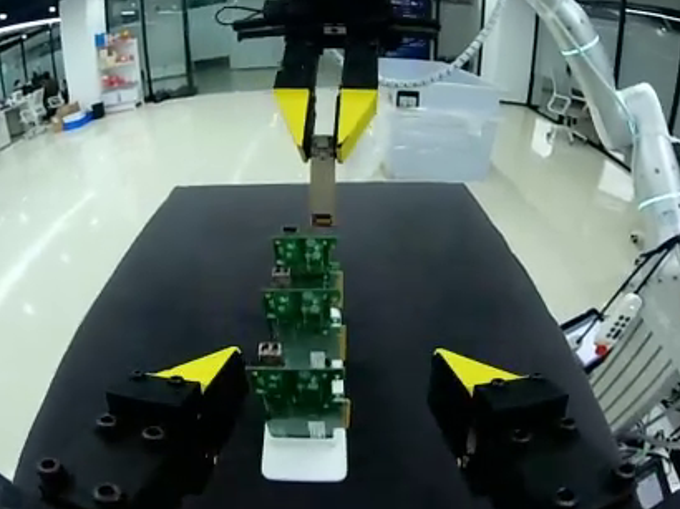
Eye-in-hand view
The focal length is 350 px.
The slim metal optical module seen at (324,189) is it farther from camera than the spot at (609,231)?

No.

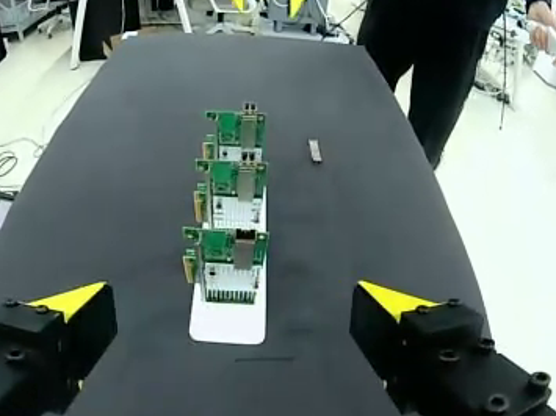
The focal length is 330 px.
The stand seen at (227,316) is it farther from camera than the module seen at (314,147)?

No.

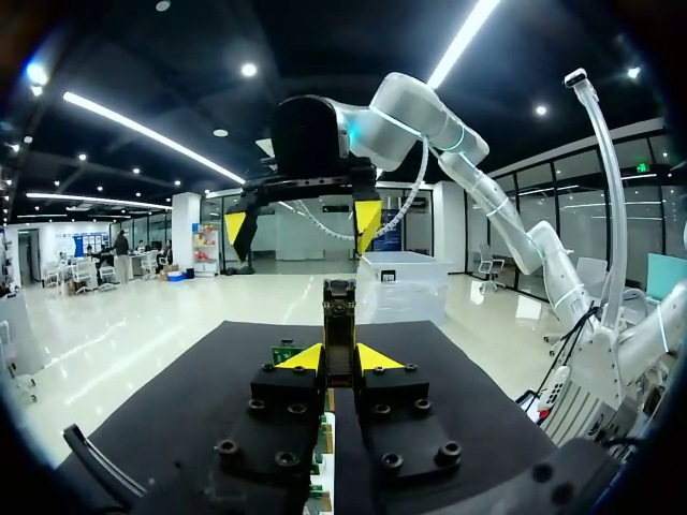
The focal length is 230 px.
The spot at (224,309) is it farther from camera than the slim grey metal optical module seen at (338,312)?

Yes.

